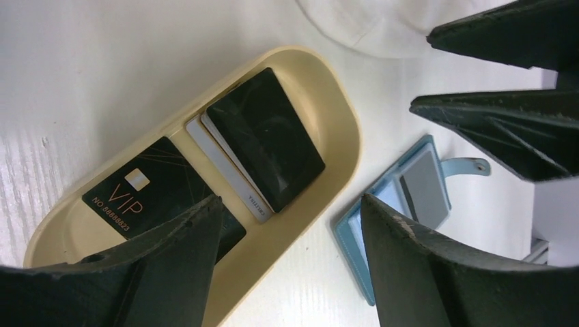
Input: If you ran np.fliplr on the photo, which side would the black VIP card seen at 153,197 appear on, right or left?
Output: right
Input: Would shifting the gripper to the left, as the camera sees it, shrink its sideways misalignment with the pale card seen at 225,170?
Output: yes
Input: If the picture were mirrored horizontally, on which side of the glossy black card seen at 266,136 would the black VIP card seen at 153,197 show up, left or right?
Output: right
